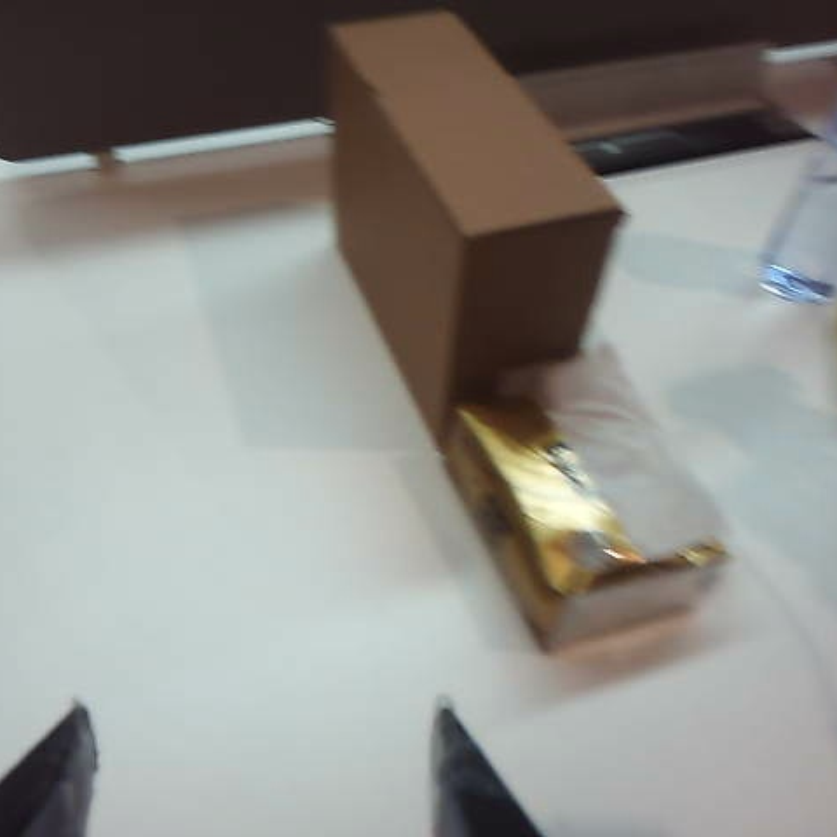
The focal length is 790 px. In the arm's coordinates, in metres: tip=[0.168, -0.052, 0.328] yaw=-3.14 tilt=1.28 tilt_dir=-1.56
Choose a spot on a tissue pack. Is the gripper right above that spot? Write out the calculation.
Tissue pack: pixel (578, 532)
Going straight down, the gripper lands: below the image
Offset right in the image: about 0.125 m
Offset up in the image: about 0.212 m
Image right, in the arm's axes = (cos(yaw), sin(yaw)) = (cos(-3.14), sin(-3.14)) = (-1.000, -0.002)
Image up, in the arm's axes = (-sin(yaw), cos(yaw)) = (0.002, -1.000)
Move = offset right * image right + offset up * image up = 0.125 * (-1.000, -0.002) + 0.212 * (0.002, -1.000) = (-0.125, -0.212) m
New position = tip + move = (0.168, -0.052) + (-0.125, -0.212) = (0.043, -0.264) m
Distance to move = sqrt((-0.125)^2 + (-0.212)^2) = 0.246 m
Lined up (within 0.02 m)? 0.246 >= 0.02, so no
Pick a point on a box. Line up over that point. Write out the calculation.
Box: pixel (464, 217)
Going straight down, the gripper lands: below the image
Offset right in the image: about 0.065 m
Offset up in the image: about 0.318 m
Image right, in the arm's axes = (cos(yaw), sin(yaw)) = (cos(-3.14), sin(-3.14)) = (-1.000, -0.002)
Image up, in the arm's axes = (-sin(yaw), cos(yaw)) = (0.002, -1.000)
Move = offset right * image right + offset up * image up = 0.065 * (-1.000, -0.002) + 0.318 * (0.002, -1.000) = (-0.064, -0.318) m
New position = tip + move = (0.168, -0.052) + (-0.064, -0.318) = (0.104, -0.370) m
Distance to move = sqrt((-0.064)^2 + (-0.318)^2) = 0.324 m
Lined up before moving (within 0.02 m)? 0.324 >= 0.02, so no
